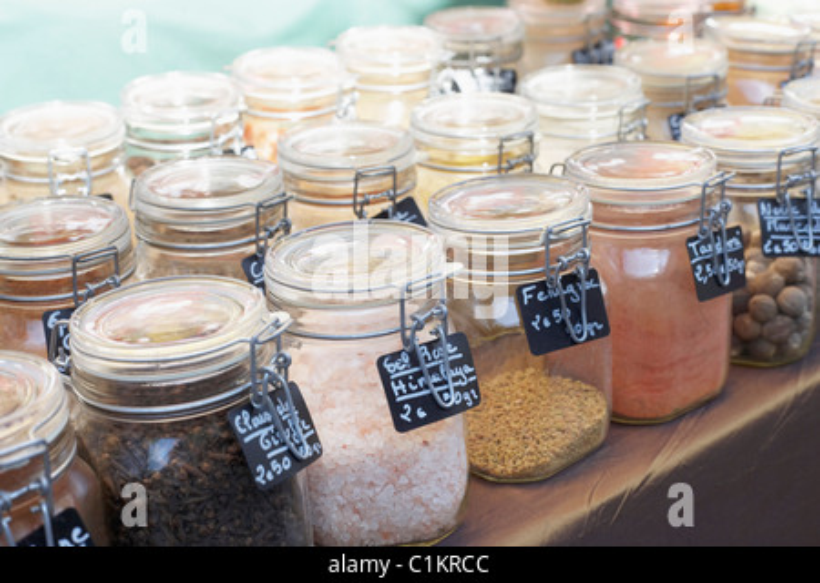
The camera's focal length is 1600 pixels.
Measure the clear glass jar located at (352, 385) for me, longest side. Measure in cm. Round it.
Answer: 16 cm
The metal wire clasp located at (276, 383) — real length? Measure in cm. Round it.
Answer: 7 cm
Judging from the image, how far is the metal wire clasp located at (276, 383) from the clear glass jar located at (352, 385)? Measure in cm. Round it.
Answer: 4 cm
